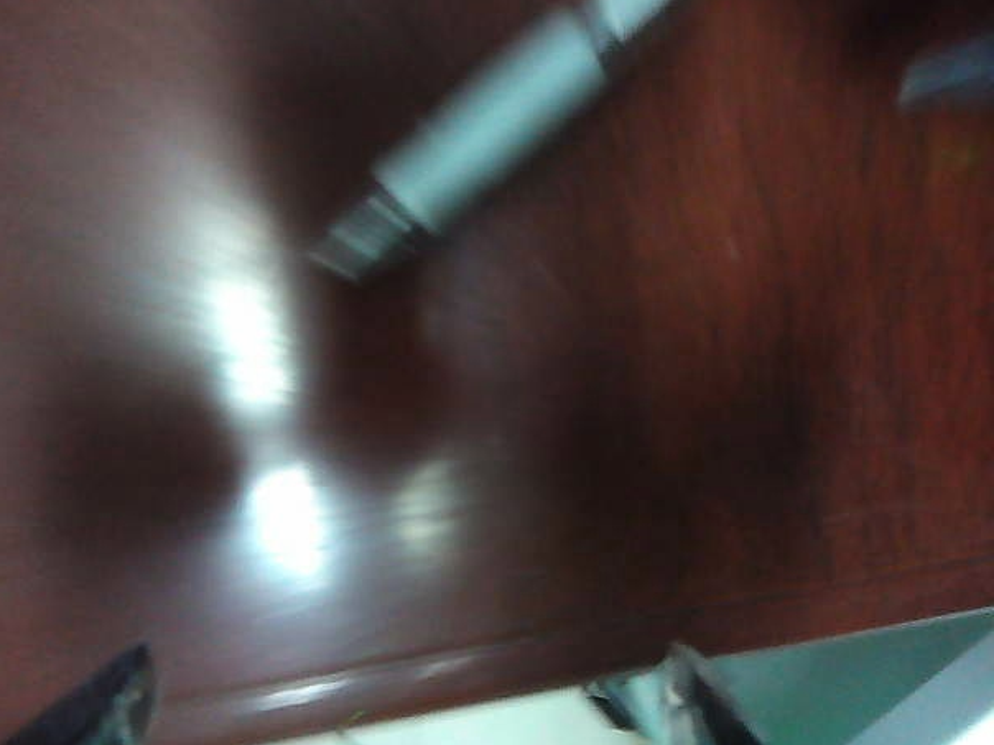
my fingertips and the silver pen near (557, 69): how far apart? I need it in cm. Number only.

10.0

